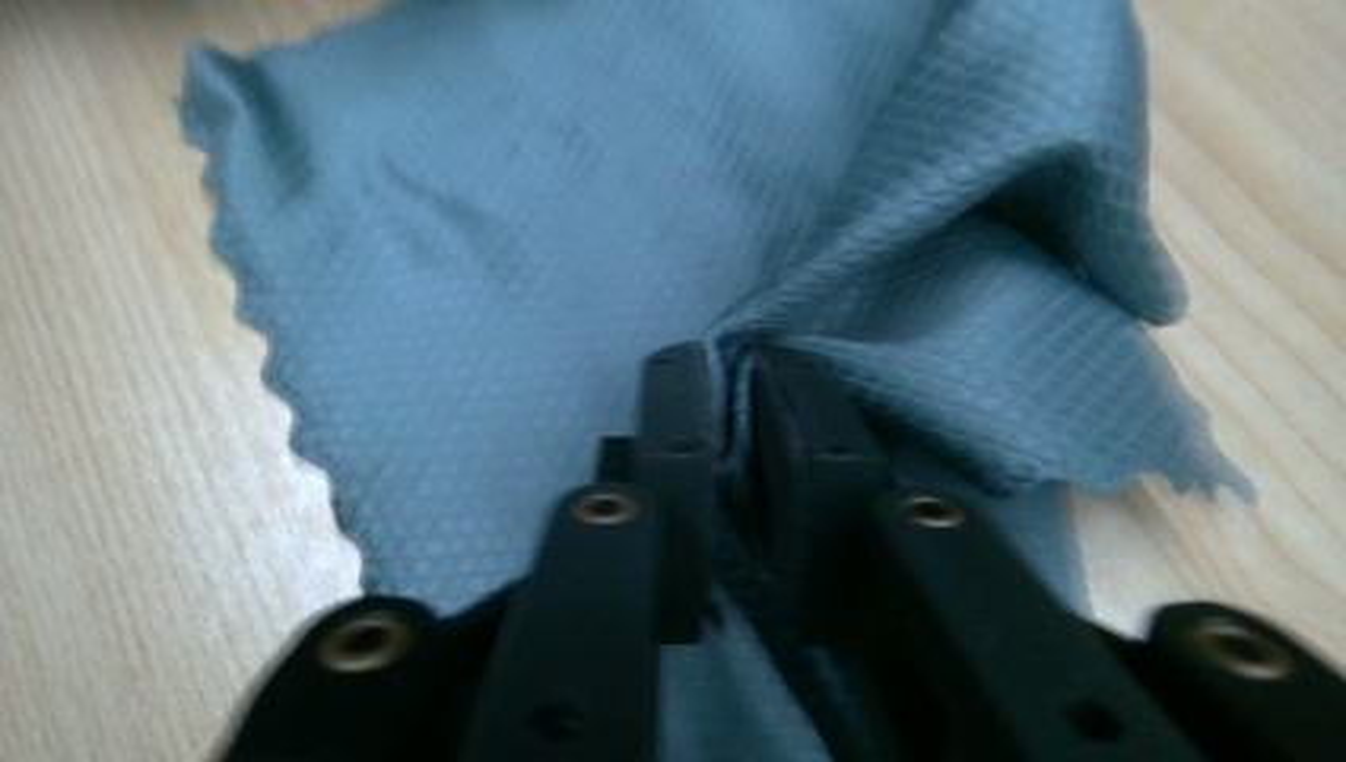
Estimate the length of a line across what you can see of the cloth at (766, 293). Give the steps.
True size ≈ 16.2 cm
Opposite edges: (240, 313), (1176, 279)
Apparent size = √((1176 - 240)² + (313 - 279)²) = 937 px
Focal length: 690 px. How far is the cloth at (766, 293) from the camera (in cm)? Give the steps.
Distance from the camera = focal length × true size / apparent size = 690 × 16.2 / 937 = 11.9 cm
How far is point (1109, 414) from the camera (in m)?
0.099
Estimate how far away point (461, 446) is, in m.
0.100
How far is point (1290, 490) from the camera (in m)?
0.122
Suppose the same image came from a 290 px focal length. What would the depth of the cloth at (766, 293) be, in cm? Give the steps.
Distance from the camera = focal length × true size / apparent size = 290 × 16.2 / 937 = 5.0 cm
